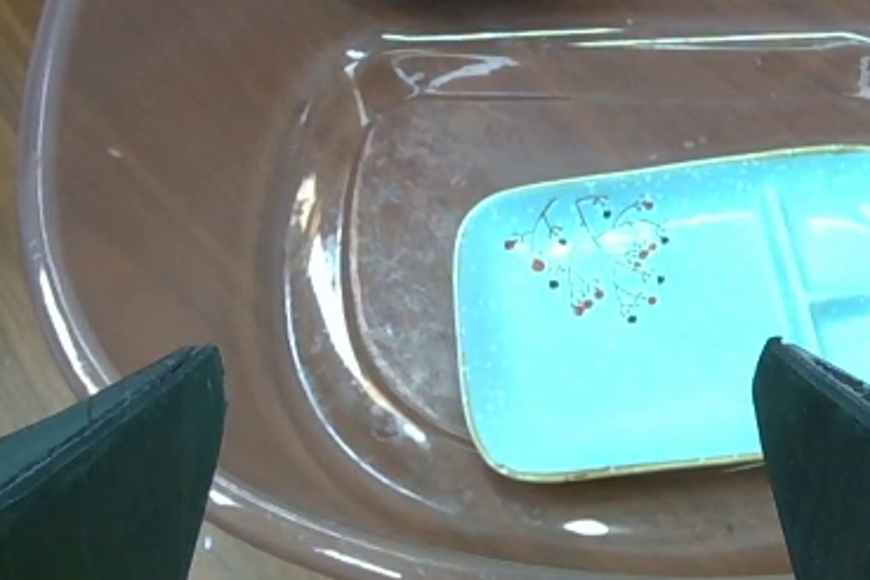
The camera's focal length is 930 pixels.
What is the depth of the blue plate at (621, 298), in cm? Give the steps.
Real span: about 13.5 cm
Edges: (701, 161), (744, 459)
Span in the image = sqrt((744 - 701)^2 + (459 - 161)^2) = 301 px
Depth = focal length * real span / span in the image = 930 * 13.5 / 301 = 41.7 cm
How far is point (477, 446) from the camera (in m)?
0.372
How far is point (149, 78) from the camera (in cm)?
50.4
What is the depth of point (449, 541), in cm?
38.2
